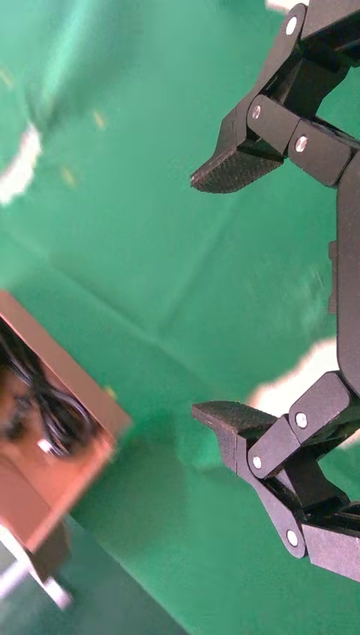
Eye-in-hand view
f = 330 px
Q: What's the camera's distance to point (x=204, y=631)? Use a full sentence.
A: The scene depth at point (x=204, y=631) is 358 millimetres.
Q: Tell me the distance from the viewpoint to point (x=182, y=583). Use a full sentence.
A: In this image, the depth of point (x=182, y=583) is roughly 360 millimetres.
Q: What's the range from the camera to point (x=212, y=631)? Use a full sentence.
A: Relative to the camera, point (x=212, y=631) sits at a depth of 355 millimetres.
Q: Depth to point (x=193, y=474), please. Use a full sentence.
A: From the lens, point (x=193, y=474) is about 346 millimetres away.
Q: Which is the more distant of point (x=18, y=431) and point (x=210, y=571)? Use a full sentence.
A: When point (x=18, y=431) and point (x=210, y=571) are compared by camera distance, the farther is point (x=18, y=431).
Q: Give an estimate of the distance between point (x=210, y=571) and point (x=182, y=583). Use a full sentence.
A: The vector from point (x=210, y=571) to point (x=182, y=583) has a length of 40 millimetres.
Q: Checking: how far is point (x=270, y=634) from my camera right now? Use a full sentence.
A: The picture puts point (x=270, y=634) at a depth of 336 millimetres.
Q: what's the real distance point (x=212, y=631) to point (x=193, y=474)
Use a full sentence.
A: Between point (x=212, y=631) and point (x=193, y=474), the distance is 178 millimetres.
